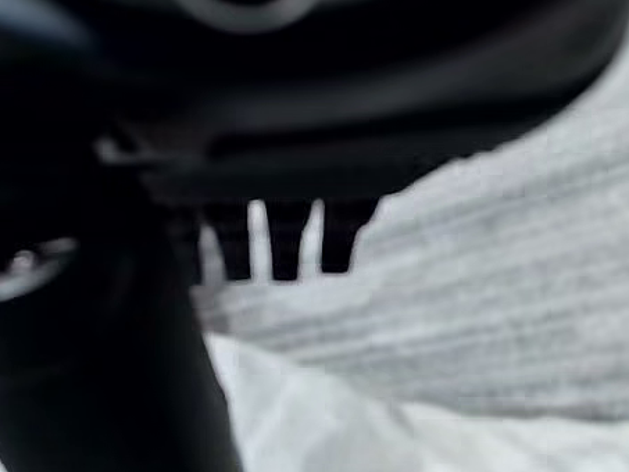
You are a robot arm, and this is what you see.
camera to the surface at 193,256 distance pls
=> The camera is 10.6 centimeters from the surface at 193,256.
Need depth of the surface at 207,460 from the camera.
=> Looks like 7.4 centimeters.
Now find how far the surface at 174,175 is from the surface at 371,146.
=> ~3.1 centimeters
